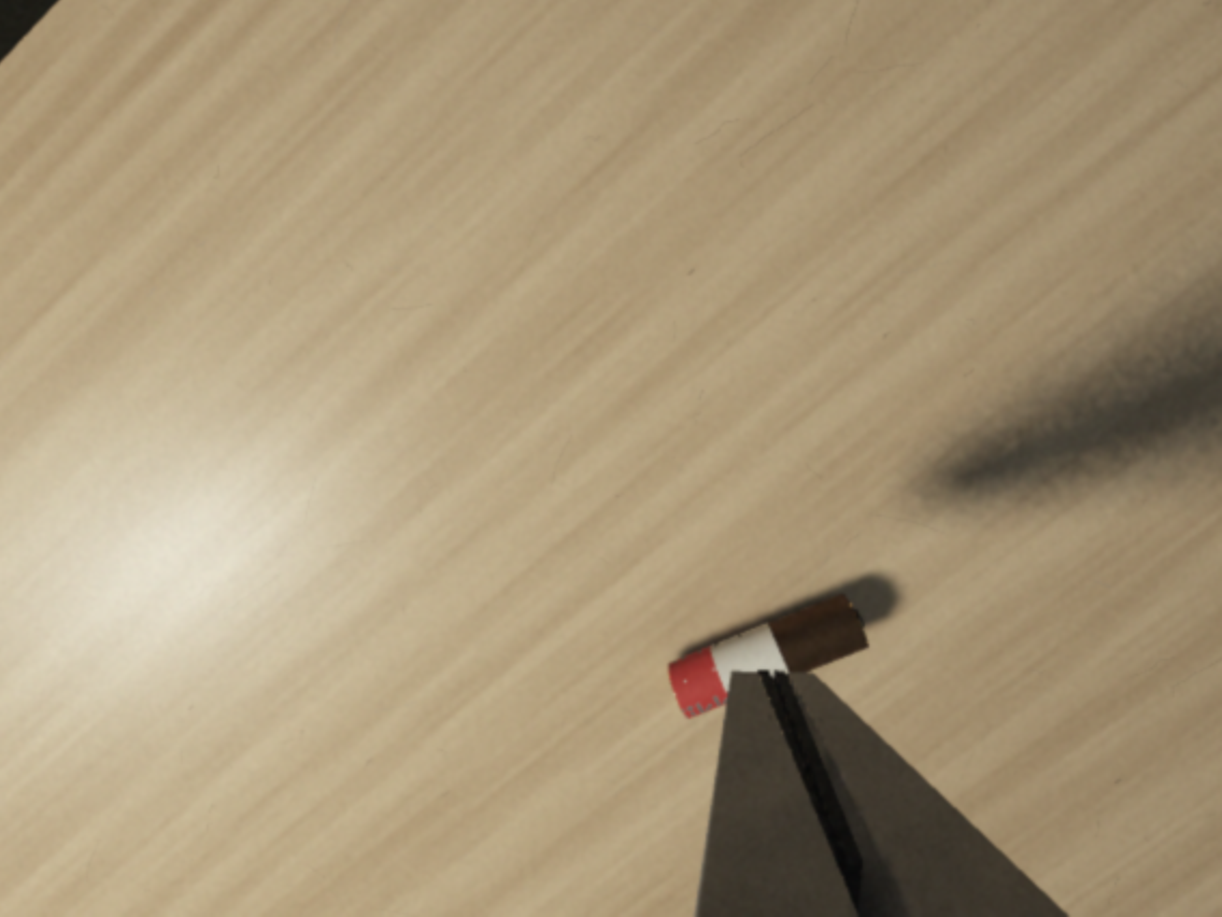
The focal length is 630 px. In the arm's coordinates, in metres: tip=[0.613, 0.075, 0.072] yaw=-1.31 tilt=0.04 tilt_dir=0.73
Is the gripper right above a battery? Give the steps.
Battery: pixel (769, 649)
Spot straight below the gripper: (727, 571)
Gap right in the picture ~ 0.009 m
Gap up in the picture ~ -0.015 m
Picture right, in the arm's axes = (cos(yaw), sin(yaw)) = (cos(-1.31), sin(-1.31)) = (0.258, -0.966)
Picture up, in the arm's axes = (-sin(yaw), cos(yaw)) = (0.966, 0.258)
Move = gap right * picture right + gap up * picture up = 0.009 * (0.258, -0.966) + (-0.015) * (0.966, 0.258) = (-0.012, -0.013) m
Target = tip + move = (0.613, 0.075) + (-0.012, -0.013) = (0.601, 0.062) m
Distance to move = sqrt((-0.012)**2 + (-0.013)**2) = 0.018 m
Lined up (within 0.02 m)? 0.018 < 0.02, so yes
